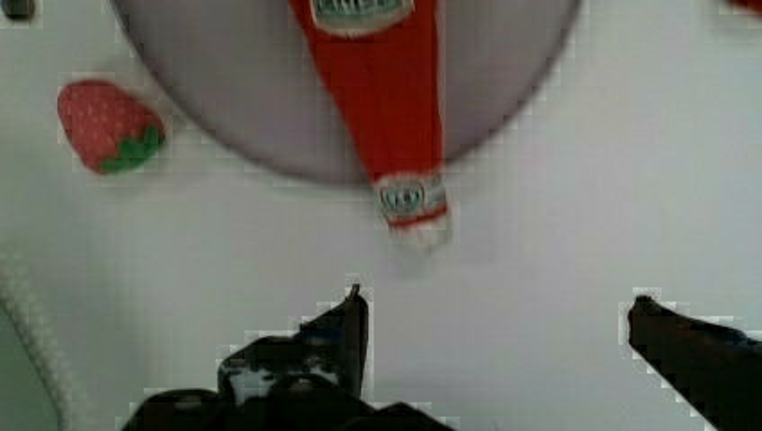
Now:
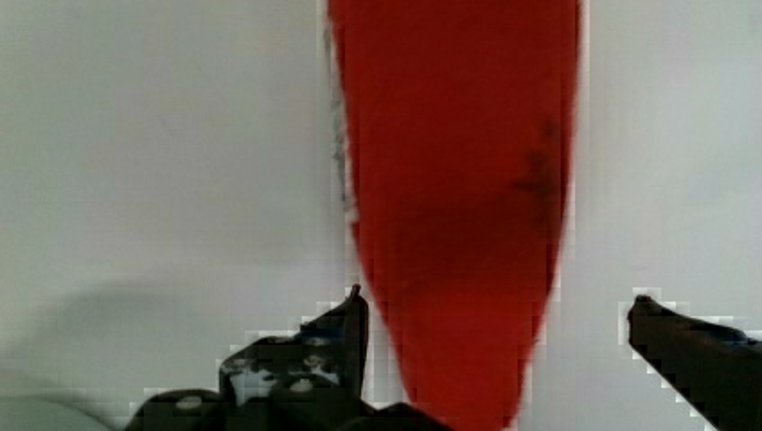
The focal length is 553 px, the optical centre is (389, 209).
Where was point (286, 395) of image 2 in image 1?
on the gripper
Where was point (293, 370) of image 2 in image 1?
on the gripper
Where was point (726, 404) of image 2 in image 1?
on the gripper
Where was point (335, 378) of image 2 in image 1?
on the gripper
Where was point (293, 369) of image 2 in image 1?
on the gripper
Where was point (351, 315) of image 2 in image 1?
on the gripper
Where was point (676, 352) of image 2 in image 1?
on the gripper
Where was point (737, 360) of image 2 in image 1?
on the gripper
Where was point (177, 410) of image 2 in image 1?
on the gripper
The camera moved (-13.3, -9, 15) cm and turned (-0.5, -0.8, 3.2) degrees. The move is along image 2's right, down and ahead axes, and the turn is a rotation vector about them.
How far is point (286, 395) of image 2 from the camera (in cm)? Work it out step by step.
Same point in image 1: it moves with the camera, so can't triangulate
Estimated depth ≈ 9.7 cm
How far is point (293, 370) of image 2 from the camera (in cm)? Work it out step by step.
Same point in image 1: it moves with the camera, so can't triangulate
Estimated depth ≈ 10.7 cm
